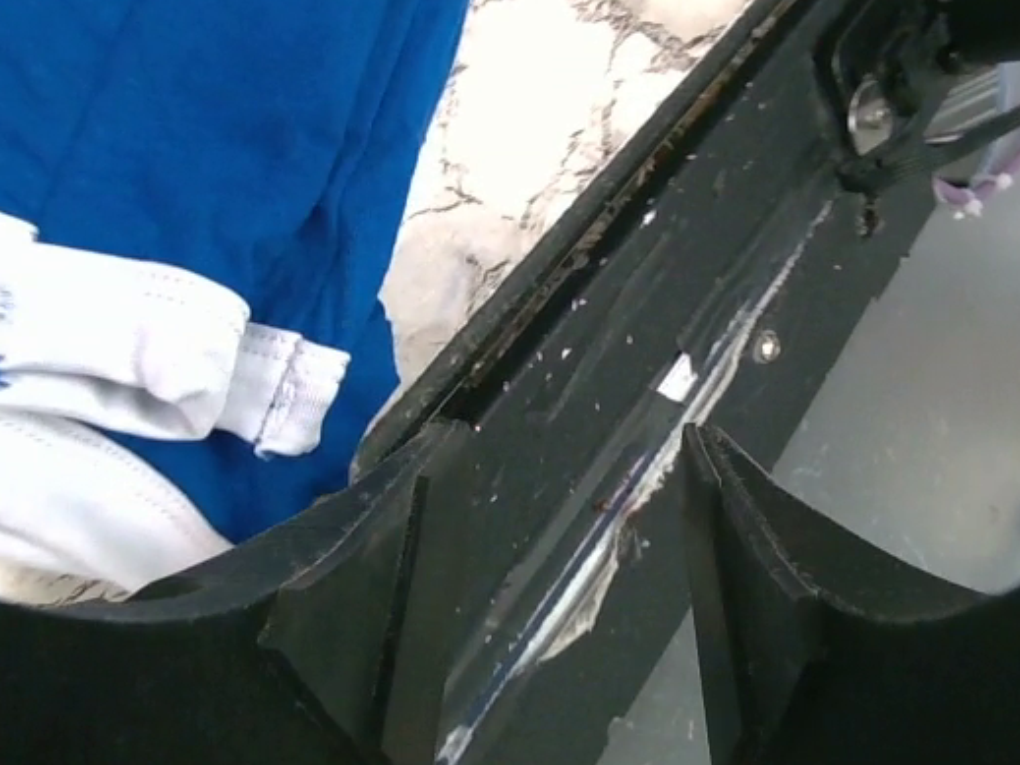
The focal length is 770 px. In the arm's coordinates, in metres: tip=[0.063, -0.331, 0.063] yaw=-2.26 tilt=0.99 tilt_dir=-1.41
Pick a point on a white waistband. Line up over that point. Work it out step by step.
White waistband: at (116, 345)
Where the gripper would land: (427, 395)
Error right in the picture ≈ -0.066 m
Error up in the picture ≈ 0.023 m
Picture right, in the arm's axes = (cos(yaw), sin(yaw)) = (cos(-2.26), sin(-2.26)) = (-0.636, -0.772)
Picture up, in the arm's axes = (-sin(yaw), cos(yaw)) = (0.772, -0.636)
Move = error right · picture right + error up · picture up = -0.066 · (-0.636, -0.772) + 0.023 · (0.772, -0.636) = (0.060, 0.036) m
Goal = tip + move = (0.063, -0.331) + (0.060, 0.036) = (0.123, -0.295) m
Length of the move = √(0.060² + 0.036²) = 0.070 m
Lined up before the move (within 0.02 m)? 0.070 ≥ 0.02, so no
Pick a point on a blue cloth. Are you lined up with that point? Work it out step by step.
Blue cloth: at (217, 46)
Where the gripper would land: (427, 395)
Error right in the picture ≈ -0.045 m
Error up in the picture ≈ 0.072 m
Picture right, in the arm's axes = (cos(yaw), sin(yaw)) = (cos(-2.26), sin(-2.26)) = (-0.636, -0.772)
Picture up, in the arm's axes = (-sin(yaw), cos(yaw)) = (0.772, -0.636)
Move = error right · picture right + error up · picture up = -0.045 · (-0.636, -0.772) + 0.072 · (0.772, -0.636) = (0.084, -0.011) m
Goal = tip + move = (0.063, -0.331) + (0.084, -0.011) = (0.147, -0.342) m
Length of the move = √(0.084² + (-0.011)²) = 0.085 m
Lined up (within 0.02 m)? 0.085 ≥ 0.02, so no
